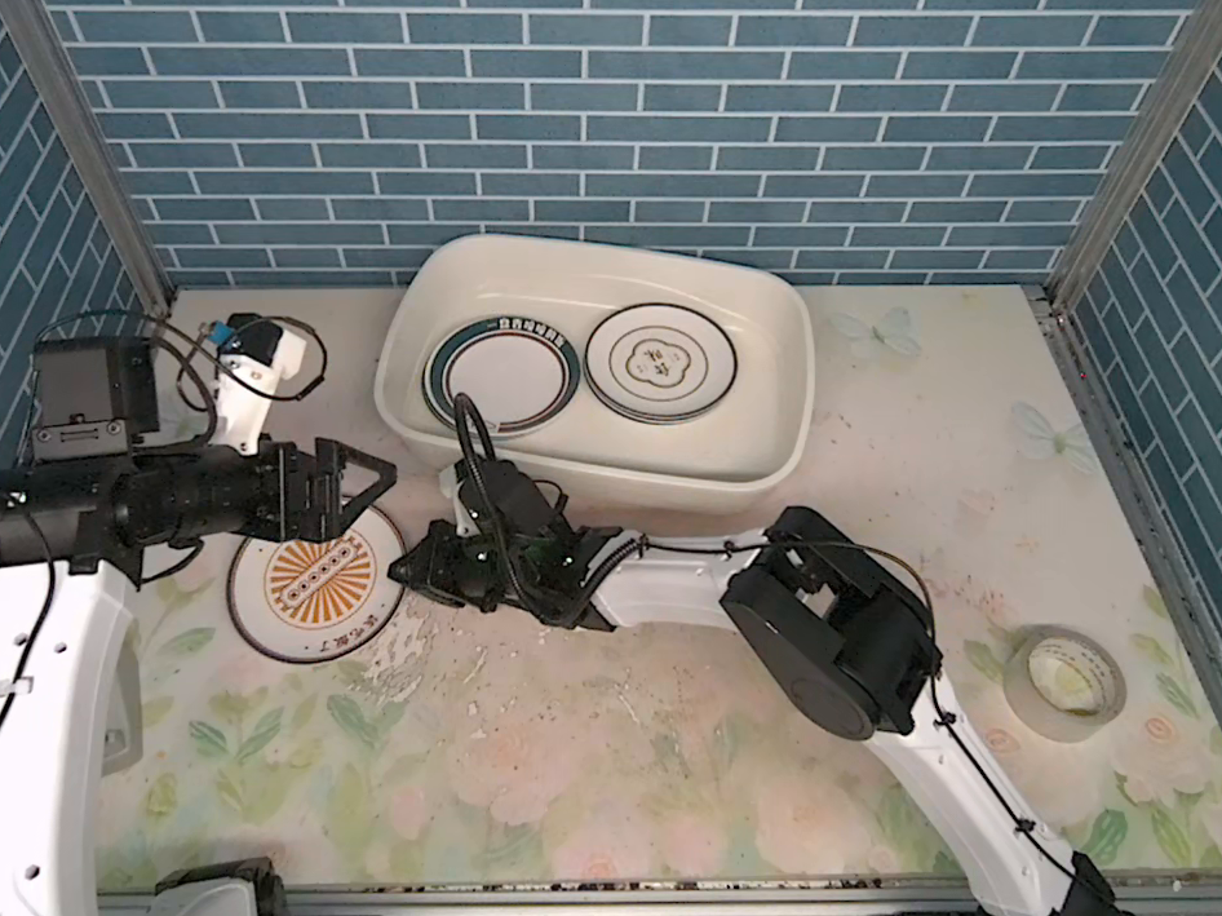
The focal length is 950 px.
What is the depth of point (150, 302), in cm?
124.6
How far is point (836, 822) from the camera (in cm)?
82.6
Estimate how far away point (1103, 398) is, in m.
1.193
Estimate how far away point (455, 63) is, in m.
1.025
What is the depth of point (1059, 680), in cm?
91.2
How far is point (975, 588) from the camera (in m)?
0.974
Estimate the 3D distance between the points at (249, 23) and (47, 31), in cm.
20.4
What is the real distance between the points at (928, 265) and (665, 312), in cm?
36.9
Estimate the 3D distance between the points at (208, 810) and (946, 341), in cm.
97.7
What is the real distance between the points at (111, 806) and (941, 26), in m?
1.092
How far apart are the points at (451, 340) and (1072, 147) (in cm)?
76.6
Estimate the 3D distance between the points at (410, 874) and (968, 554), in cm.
63.4
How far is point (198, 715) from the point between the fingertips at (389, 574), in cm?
21.4
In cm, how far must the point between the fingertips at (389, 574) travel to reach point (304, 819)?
23.3
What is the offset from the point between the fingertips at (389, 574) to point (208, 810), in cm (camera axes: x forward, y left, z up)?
-12.3, 13.5, -18.2
